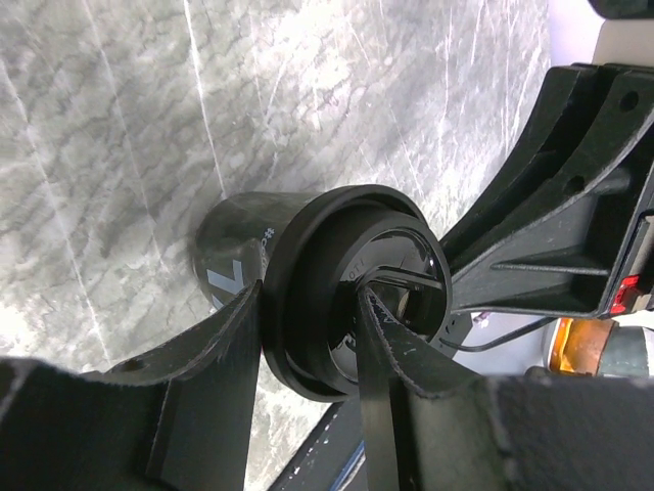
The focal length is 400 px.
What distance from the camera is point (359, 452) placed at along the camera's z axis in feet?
1.178

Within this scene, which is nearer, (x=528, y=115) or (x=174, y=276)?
(x=174, y=276)

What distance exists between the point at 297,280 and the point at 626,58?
0.548 feet

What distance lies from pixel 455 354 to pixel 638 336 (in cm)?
42.9

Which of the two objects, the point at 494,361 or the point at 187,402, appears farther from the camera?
the point at 494,361

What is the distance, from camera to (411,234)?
15.4cm

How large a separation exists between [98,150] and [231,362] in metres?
0.124

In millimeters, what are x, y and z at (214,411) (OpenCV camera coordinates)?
(-23, 33, 81)

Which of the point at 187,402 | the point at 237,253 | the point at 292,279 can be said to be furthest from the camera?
the point at 237,253

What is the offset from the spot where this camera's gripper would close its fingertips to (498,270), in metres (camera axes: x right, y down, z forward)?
(0.082, -0.008, 0.026)

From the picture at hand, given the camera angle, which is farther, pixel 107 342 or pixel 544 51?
pixel 544 51

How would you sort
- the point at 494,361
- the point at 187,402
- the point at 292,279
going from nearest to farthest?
1. the point at 187,402
2. the point at 292,279
3. the point at 494,361

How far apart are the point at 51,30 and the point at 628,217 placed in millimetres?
234

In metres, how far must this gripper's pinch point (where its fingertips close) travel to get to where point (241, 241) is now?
0.041

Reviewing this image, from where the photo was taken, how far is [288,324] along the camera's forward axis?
13.5cm

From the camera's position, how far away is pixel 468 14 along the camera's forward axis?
342 mm

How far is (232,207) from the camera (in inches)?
7.67

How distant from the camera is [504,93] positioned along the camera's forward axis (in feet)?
1.384

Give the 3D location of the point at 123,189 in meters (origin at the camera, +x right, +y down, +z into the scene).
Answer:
(-0.090, -0.026, 0.178)

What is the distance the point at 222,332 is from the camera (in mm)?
97

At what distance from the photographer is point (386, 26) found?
0.897ft

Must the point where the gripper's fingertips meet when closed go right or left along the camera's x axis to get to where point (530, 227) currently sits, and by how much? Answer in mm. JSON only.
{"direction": "right", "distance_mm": 90}

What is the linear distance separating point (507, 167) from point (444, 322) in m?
0.080

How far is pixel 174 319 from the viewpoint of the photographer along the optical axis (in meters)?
0.208

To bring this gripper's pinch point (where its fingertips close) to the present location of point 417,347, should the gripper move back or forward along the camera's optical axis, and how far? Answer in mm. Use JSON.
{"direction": "back", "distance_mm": 60}

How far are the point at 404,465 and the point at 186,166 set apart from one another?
0.564 ft

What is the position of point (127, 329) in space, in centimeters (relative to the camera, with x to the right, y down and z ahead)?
(-9.6, 3.9, 19.2)
